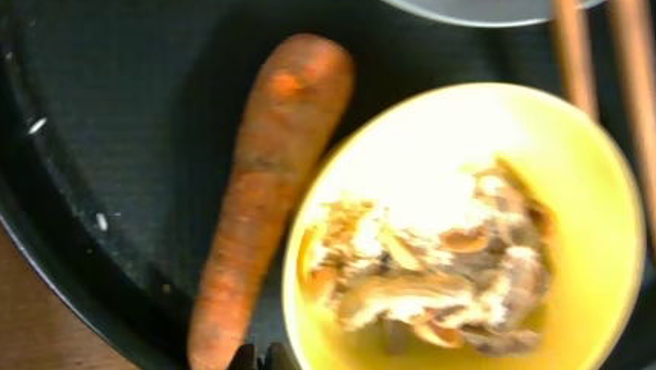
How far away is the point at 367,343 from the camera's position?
0.188m

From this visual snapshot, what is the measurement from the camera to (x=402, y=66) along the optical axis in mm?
193

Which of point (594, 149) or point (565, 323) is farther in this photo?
point (565, 323)

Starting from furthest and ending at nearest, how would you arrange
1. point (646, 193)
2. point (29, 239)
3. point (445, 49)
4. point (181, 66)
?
point (646, 193) > point (445, 49) > point (181, 66) > point (29, 239)

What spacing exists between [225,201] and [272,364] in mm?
91

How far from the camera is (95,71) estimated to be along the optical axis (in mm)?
162

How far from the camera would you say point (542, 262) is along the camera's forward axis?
0.194 meters

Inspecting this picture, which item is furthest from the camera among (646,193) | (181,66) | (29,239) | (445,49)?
(646,193)

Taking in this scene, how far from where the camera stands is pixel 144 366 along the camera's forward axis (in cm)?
16.5

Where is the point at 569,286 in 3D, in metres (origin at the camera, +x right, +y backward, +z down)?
(0.086, -0.189, 0.037)

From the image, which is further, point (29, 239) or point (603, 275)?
point (603, 275)

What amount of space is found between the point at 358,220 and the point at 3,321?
137mm

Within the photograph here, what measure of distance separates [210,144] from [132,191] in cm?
3.3

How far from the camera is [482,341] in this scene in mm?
191

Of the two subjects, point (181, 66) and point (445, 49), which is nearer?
point (181, 66)

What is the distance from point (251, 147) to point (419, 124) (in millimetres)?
57

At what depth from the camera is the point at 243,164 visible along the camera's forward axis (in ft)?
0.522

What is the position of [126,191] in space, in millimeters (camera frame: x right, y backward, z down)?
(-73, -172, 2)

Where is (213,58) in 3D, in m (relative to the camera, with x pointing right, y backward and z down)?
(-0.041, -0.173, -0.045)

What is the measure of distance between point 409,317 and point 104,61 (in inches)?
5.49

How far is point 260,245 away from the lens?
0.163 meters

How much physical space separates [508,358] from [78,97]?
182mm

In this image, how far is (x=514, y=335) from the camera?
7.43 inches
